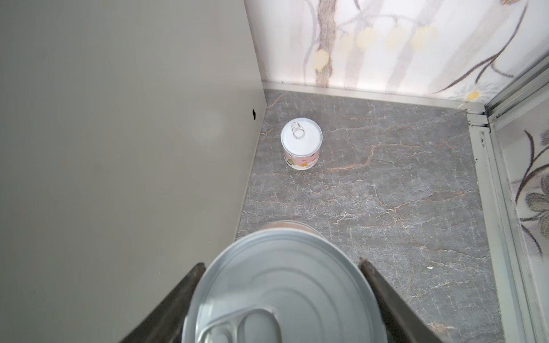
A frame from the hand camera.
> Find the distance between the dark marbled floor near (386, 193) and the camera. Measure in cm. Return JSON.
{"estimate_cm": 36.3}
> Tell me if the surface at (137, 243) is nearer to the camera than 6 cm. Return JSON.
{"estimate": false}
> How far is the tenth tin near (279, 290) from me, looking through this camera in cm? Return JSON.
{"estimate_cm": 7.5}
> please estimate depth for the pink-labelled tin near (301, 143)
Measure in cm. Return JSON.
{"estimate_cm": 35.1}
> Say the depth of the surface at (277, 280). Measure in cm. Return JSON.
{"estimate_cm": 7.6}
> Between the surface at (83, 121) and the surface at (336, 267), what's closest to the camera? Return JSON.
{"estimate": "surface at (336, 267)"}
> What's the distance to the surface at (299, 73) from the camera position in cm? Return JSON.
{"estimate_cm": 48.0}
